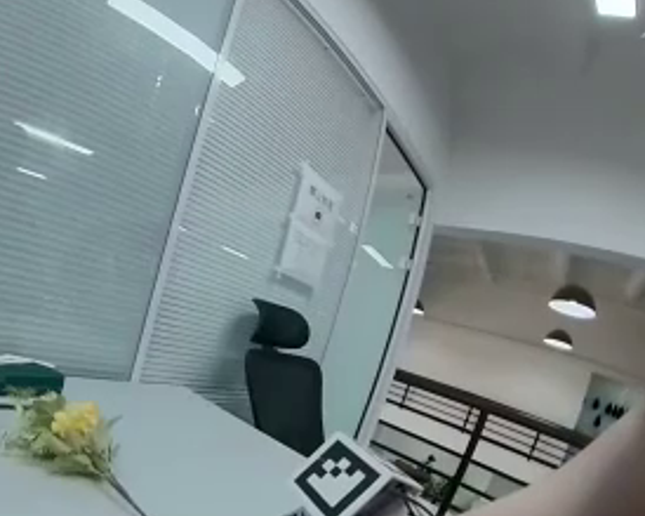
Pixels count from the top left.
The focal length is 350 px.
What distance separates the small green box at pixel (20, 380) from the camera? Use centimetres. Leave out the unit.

45.0

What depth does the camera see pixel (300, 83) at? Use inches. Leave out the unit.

61.6

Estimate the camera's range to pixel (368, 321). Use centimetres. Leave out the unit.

240.0

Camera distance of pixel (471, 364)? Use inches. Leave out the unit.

187.0

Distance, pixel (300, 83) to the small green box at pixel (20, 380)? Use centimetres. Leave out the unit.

153.7

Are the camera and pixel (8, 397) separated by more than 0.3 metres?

yes

